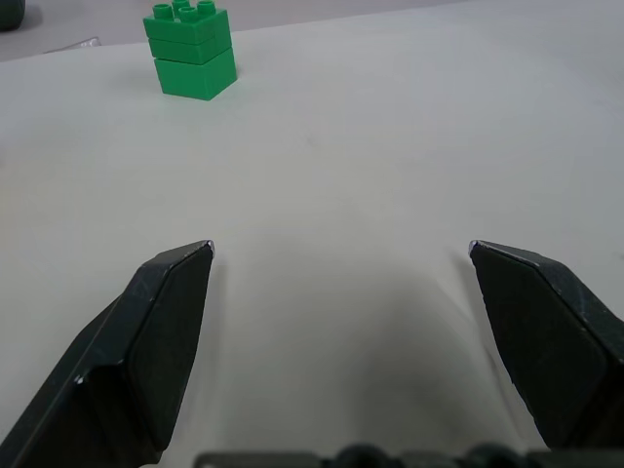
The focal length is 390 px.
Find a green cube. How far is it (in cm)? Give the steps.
Location: (200, 82)
Endpoints: (160, 82), (235, 71)
Span in the image = √((235 - 160)² + (82 - 71)²) = 76 px
Physical span ≈ 4.2 cm
Distance = focal length · physical span / span in the image = 390 · 4.2 / 76 = 21.6 cm
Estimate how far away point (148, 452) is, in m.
0.069
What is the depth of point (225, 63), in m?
0.213
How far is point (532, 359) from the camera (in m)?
0.073
